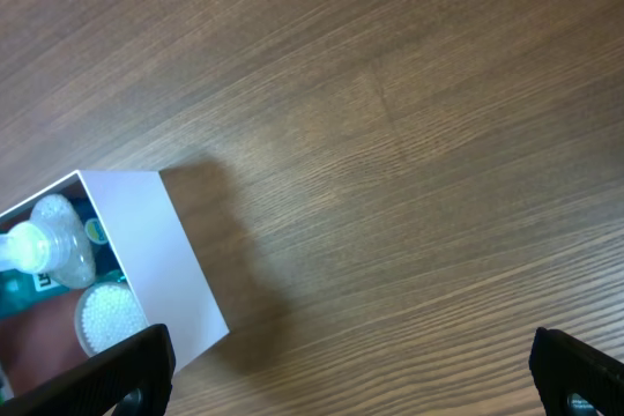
[INFO] the box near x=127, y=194 forward offset from the jaw tips along the approach axis (meters): 0.249
[INFO] the box horizontal offset from tool tip (meters; positive means right): -0.221
